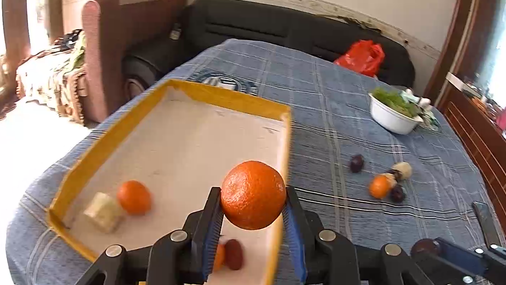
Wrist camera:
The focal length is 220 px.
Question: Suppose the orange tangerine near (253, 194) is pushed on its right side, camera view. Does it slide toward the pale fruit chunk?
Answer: yes

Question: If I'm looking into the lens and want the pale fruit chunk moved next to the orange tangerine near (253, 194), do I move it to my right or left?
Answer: left

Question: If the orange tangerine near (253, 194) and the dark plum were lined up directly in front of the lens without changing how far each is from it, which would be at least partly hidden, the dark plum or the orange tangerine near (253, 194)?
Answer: the dark plum

